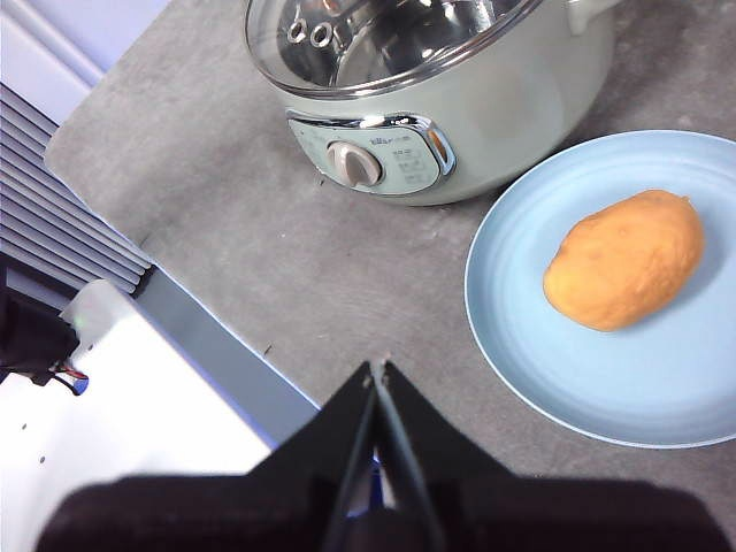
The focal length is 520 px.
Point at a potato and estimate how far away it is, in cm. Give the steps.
Location: (625, 261)
Edges: (600, 212), (650, 312)
Size in pixels = √((650 - 600)² + (312 - 212)²) = 112 px
True size ≈ 6.1 cm
Depth = focal length · true size / size in pixels = 520 · 6.1 / 112 = 28.3 cm
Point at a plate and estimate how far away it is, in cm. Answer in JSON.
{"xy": [650, 384], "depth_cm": 29.0}
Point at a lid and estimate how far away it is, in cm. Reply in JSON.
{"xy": [386, 54], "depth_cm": 44.5}
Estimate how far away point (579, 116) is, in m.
0.352
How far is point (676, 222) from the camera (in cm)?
27.4
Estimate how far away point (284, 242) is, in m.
0.460
